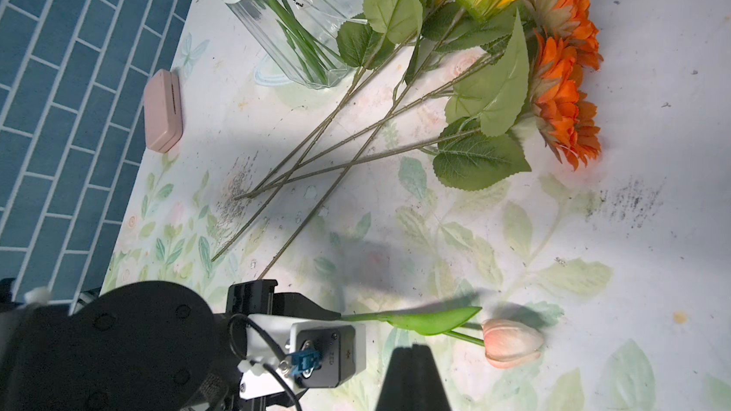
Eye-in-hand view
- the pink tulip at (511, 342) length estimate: 1.9 in
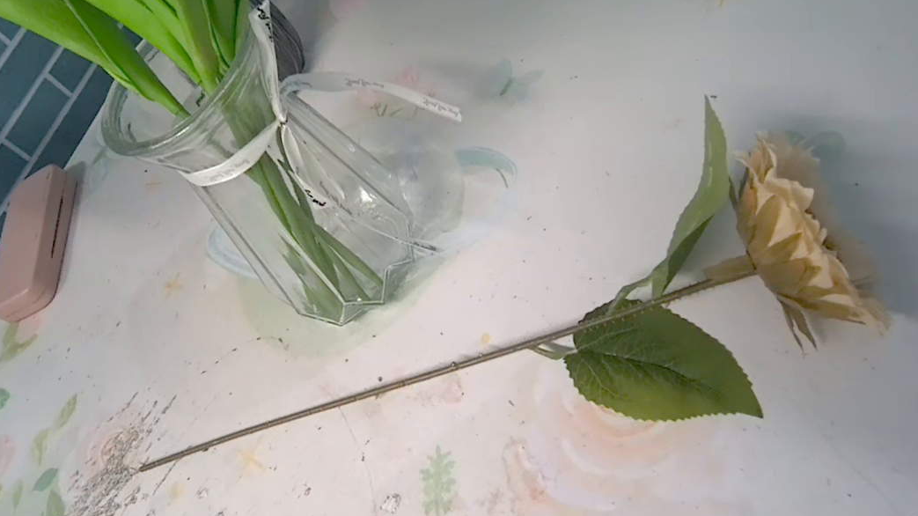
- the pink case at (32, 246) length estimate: 6.5 in
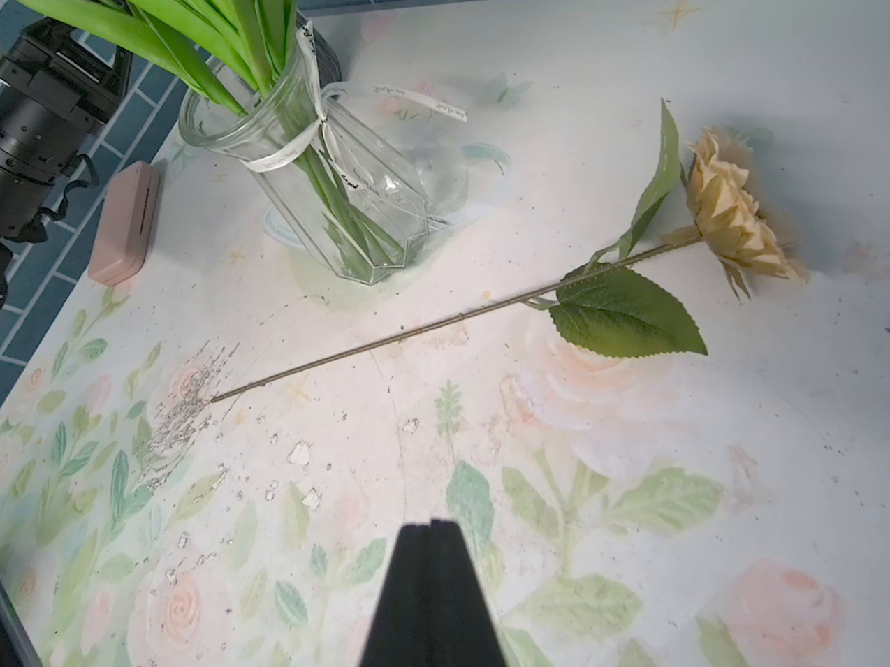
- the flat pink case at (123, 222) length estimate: 6.4 in
